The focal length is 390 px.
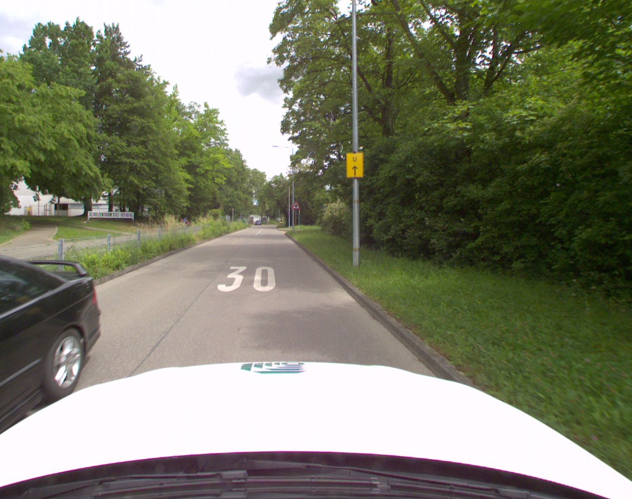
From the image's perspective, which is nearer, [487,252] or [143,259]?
[487,252]

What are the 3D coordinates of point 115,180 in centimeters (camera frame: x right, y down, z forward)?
(-1821, -613, 3288)

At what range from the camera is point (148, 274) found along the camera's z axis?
10061mm

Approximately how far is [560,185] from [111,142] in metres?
33.4

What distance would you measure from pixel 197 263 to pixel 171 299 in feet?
18.4

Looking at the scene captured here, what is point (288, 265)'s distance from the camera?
1231cm

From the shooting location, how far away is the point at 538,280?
729 centimetres

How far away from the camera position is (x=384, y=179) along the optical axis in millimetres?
11252

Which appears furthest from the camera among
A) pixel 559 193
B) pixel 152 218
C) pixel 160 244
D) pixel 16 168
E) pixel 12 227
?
pixel 152 218

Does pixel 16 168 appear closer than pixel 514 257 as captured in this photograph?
No

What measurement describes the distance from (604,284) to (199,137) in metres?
48.8

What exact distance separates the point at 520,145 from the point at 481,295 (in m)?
3.59

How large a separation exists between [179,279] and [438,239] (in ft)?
20.8

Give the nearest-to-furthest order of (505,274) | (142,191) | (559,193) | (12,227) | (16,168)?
1. (559,193)
2. (505,274)
3. (16,168)
4. (12,227)
5. (142,191)

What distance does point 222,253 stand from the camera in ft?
52.5

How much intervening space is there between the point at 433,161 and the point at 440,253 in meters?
2.24

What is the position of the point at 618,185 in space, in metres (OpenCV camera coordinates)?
(3.97, -0.87, 5.73)

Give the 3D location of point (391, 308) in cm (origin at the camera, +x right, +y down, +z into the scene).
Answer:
(104, 81, 593)

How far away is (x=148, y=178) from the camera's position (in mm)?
32869

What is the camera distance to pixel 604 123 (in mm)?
5920

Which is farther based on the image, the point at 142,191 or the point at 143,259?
the point at 142,191

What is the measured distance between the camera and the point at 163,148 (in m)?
33.0

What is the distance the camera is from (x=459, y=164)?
30.4ft
